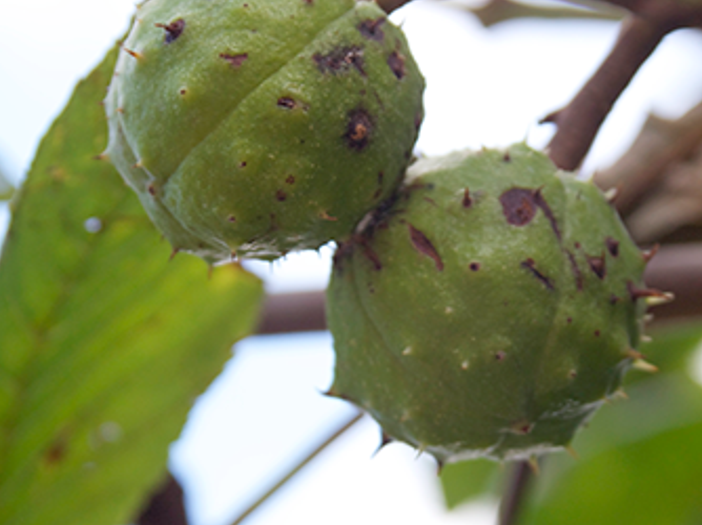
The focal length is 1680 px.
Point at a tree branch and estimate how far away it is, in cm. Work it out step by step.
Position in the image: (602, 93)
Edge pixels: (555, 164), (650, 22)
Span in pixels = sqrt((650 - 555)^2 + (164 - 22)^2) = 171 px
True span: about 2.5 cm
Distance from the camera = focal length * true span / span in pixels = 1680 * 2.5 / 171 = 24.6 cm
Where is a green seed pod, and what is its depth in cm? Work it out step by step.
Position in the image: (488, 305)
Edge pixels: (366, 410), (606, 204)
Span in pixels = sqrt((606 - 366)^2 + (410 - 204)^2) = 316 px
True span: about 4.5 cm
Distance from the camera = focal length * true span / span in pixels = 1680 * 4.5 / 316 = 23.9 cm
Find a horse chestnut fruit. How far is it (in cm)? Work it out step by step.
Position in the image: (261, 108)
Edge pixels: (110, 145), (421, 74)
Span in pixels = sqrt((421 - 110)^2 + (145 - 74)^2) = 319 px
True span: about 4.3 cm
Distance from the camera = focal length * true span / span in pixels = 1680 * 4.3 / 319 = 22.6 cm
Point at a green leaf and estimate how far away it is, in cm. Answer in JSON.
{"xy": [59, 387], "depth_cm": 30.5}
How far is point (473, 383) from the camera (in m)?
0.236
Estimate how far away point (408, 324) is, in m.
0.237
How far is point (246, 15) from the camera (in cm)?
22.4
